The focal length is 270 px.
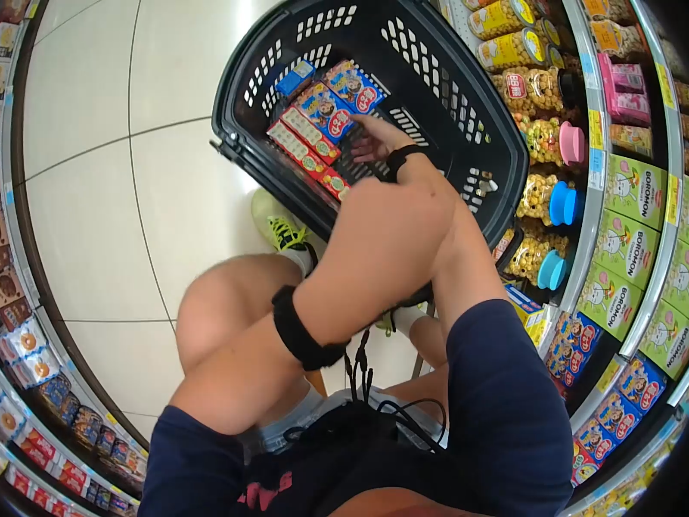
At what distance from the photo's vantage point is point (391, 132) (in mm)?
414

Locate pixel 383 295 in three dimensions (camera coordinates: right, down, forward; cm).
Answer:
(2.7, 2.6, 18.2)

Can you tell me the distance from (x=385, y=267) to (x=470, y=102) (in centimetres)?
38.6

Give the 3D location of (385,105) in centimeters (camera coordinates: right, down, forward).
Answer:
(11.2, -38.9, 59.4)

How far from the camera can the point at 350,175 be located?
0.653 m

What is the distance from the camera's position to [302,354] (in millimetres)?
185

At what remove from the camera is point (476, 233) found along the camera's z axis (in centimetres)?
28.4

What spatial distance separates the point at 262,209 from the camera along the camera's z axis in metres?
0.641

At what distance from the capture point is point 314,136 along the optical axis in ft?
1.674

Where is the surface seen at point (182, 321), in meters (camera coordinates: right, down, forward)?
(-0.179, 0.073, 0.250)

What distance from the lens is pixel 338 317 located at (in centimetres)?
17.4

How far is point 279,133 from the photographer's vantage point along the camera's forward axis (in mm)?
494

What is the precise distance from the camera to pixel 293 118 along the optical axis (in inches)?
19.23
